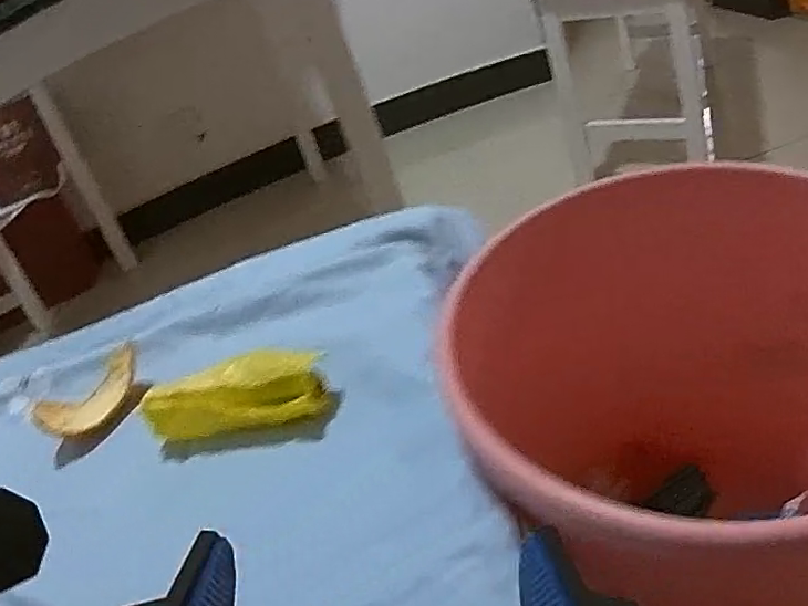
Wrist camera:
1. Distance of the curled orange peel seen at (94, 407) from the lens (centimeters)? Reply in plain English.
The z-distance from the camera to the curled orange peel seen at (94, 407) is 36.8 cm.
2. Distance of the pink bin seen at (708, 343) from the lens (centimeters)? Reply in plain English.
The z-distance from the camera to the pink bin seen at (708, 343) is 34.9 cm.
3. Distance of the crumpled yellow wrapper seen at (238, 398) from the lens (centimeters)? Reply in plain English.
The z-distance from the camera to the crumpled yellow wrapper seen at (238, 398) is 30.8 cm.
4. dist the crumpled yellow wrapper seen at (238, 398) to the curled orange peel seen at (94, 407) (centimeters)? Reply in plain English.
From the crumpled yellow wrapper seen at (238, 398) to the curled orange peel seen at (94, 407) it is 11.7 cm.
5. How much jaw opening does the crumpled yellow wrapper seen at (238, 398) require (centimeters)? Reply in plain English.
The span of the crumpled yellow wrapper seen at (238, 398) from edge to edge is 3.6 cm.
